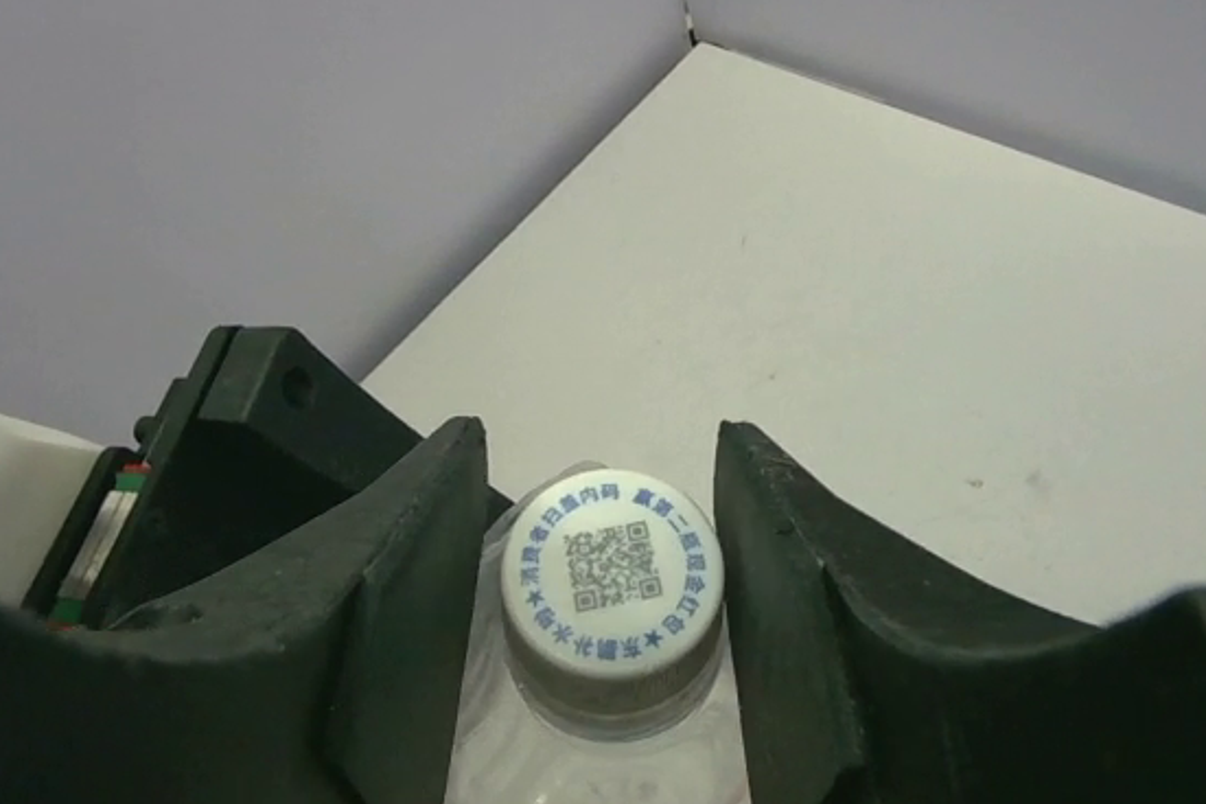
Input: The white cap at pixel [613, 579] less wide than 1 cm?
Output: no
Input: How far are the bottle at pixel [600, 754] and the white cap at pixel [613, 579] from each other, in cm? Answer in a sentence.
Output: It comes to 2.7 cm.
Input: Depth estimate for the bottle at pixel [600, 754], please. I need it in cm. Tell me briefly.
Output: Estimated at 12.4 cm.
